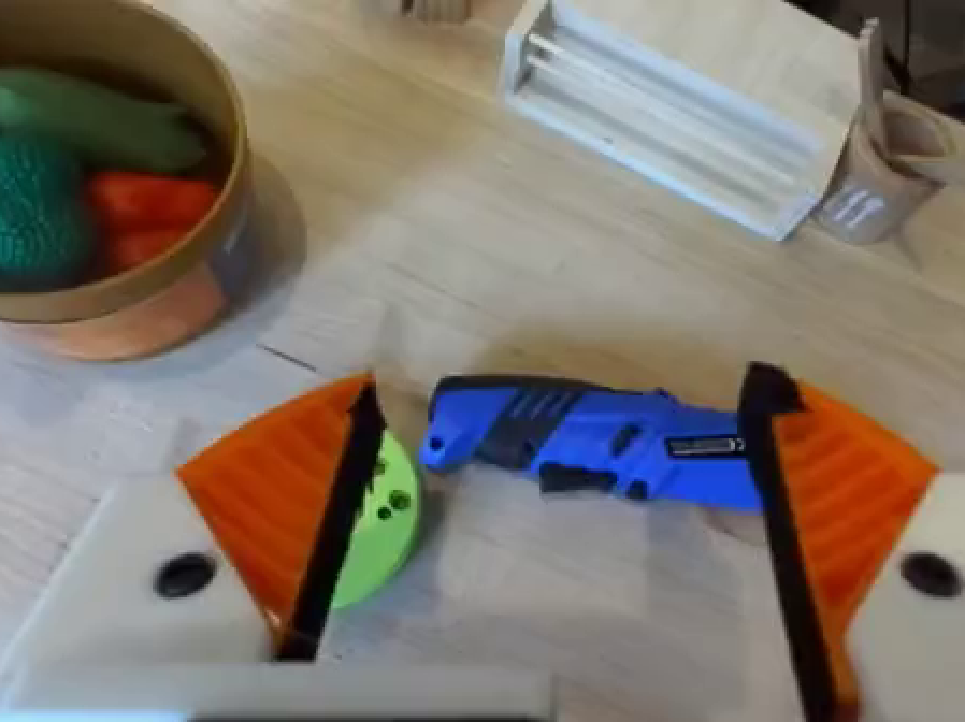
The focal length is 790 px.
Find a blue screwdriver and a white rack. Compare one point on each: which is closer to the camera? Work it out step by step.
Blue screwdriver: pixel (594, 439), depth ~ 35.2 cm
White rack: pixel (671, 108), depth ~ 44.2 cm
Comparison: 35.2 < 44.2
Answer: blue screwdriver
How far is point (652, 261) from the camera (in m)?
0.443
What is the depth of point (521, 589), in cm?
36.5
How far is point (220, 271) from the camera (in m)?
0.331
